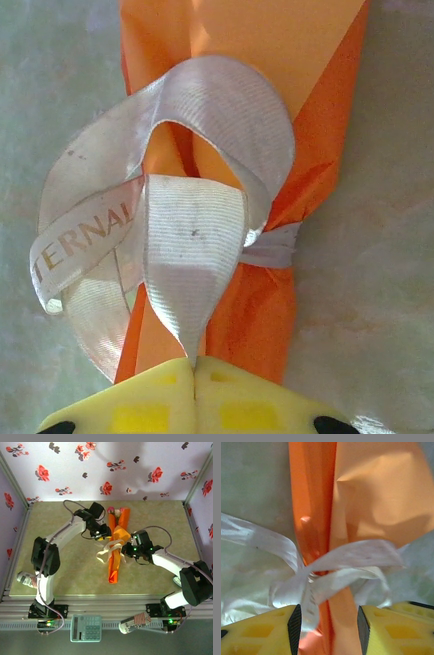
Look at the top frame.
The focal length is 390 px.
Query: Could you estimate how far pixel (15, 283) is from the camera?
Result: 0.316m
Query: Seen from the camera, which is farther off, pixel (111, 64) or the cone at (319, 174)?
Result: pixel (111, 64)
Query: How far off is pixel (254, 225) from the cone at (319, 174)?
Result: 0.043m
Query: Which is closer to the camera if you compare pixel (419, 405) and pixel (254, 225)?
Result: pixel (254, 225)
